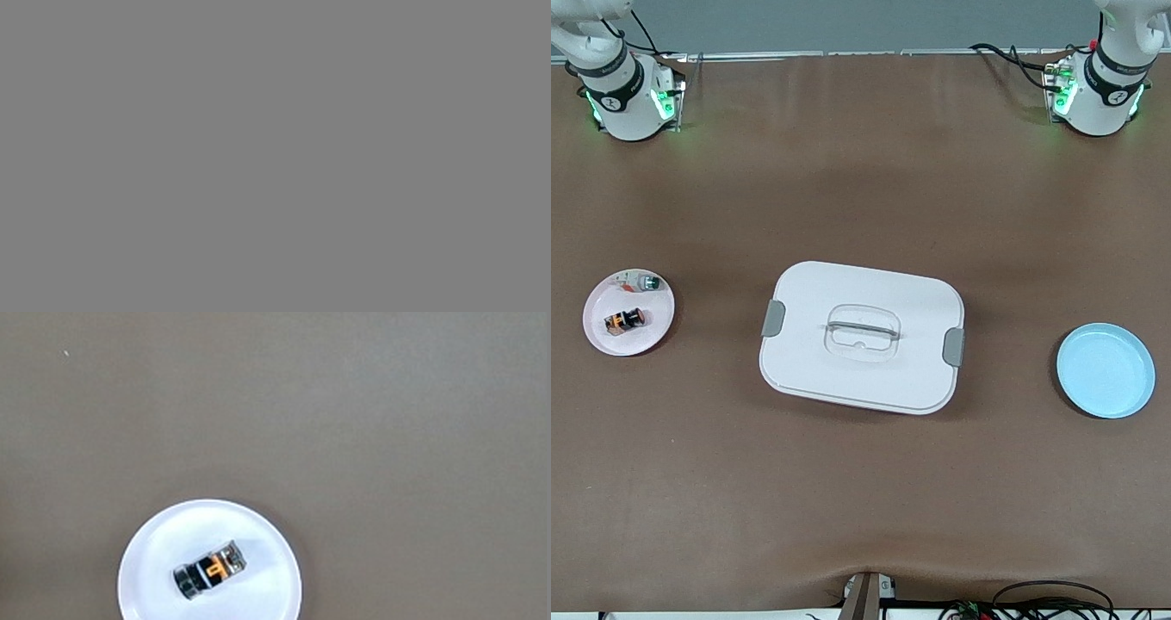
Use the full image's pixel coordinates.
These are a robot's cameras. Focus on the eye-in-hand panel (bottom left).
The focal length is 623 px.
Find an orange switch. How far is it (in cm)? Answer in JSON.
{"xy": [210, 571], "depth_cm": 59.6}
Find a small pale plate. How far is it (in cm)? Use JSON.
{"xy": [263, 569], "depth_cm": 63.0}
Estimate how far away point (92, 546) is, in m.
0.64
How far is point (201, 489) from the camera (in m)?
0.63
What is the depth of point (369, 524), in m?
0.62
